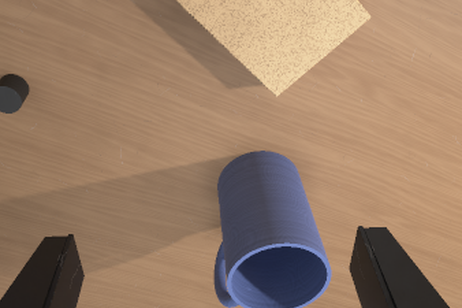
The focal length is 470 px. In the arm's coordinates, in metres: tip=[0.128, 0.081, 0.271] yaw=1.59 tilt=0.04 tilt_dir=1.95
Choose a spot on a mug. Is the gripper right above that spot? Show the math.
Mug: at (263, 222)
Spot straight below the gripper: (197, 13)
Gap right in the picture ≈ 0.040 m
Gap up in the picture ≈ -0.127 m
Picture right, in the arm's axes = (cos(yaw), sin(yaw)) = (cos(1.59), sin(1.59)) = (-0.019, 1.000)
Picture up, in the arm's axes = (-sin(yaw), cos(yaw)) = (-1.000, -0.019)
Move = gap right · picture right + gap up · picture up = 0.040 · (-0.019, 1.000) + (-0.127) · (-1.000, -0.019) = (0.126, 0.042) m
Goal = tip + move = (0.128, 0.081) + (0.126, 0.042) = (0.254, 0.123) m
Distance to move = √(0.126² + 0.042²) = 0.133 m
Lined up (within 0.02 m)? 0.133 ≥ 0.02, so no
